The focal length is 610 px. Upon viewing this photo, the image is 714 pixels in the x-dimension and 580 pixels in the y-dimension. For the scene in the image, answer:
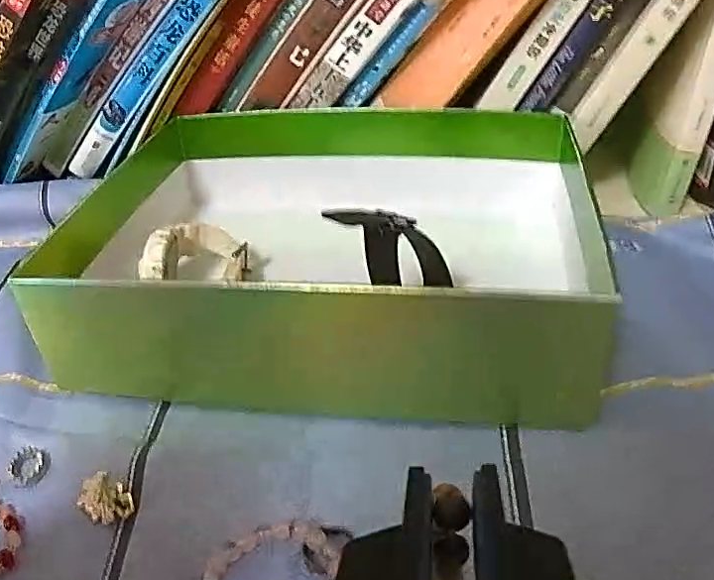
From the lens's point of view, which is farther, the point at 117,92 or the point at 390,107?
the point at 117,92

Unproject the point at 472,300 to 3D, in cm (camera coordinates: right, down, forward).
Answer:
(4.2, 0.4, 22.1)

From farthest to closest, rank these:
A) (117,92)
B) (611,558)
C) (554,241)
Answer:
(117,92), (554,241), (611,558)

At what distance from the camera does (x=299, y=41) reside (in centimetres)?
37.9

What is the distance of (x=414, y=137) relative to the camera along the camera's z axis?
398 mm

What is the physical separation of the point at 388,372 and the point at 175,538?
114 mm

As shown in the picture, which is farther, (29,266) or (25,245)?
(25,245)

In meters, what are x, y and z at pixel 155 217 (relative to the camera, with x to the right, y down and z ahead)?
(-0.139, -0.050, 0.401)

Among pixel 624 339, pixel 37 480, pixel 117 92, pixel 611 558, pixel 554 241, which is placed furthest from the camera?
pixel 117 92

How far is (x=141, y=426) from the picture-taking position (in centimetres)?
28.1

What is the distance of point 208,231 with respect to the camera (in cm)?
36.8

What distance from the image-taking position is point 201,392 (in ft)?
0.921

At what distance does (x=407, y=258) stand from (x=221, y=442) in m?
0.168

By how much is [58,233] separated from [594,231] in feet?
0.891

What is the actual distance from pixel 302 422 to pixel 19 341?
0.204m

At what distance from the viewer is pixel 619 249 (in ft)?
1.194

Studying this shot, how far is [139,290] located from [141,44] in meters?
0.246

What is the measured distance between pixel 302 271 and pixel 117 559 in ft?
0.676

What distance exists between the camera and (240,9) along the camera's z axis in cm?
37.0

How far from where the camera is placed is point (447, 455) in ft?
0.826

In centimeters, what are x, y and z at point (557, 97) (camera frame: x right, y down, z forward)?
(13.0, -13.0, 37.7)

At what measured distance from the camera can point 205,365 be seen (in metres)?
0.267

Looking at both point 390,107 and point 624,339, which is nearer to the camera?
point 624,339
